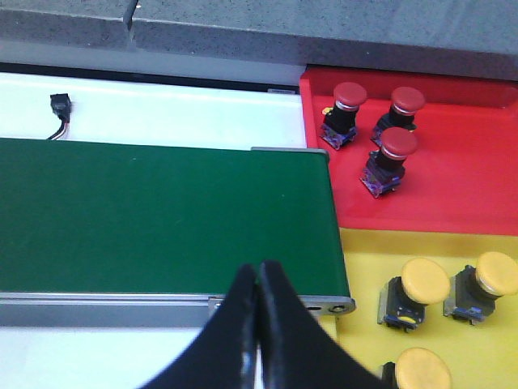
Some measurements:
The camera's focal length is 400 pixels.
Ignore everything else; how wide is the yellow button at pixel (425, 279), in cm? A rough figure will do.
4 cm.
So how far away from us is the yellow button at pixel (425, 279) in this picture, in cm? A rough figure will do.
31 cm.
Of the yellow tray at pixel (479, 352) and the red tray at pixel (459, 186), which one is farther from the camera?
The red tray.
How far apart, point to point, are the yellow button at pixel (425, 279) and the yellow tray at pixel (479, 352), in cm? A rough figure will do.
11 cm.
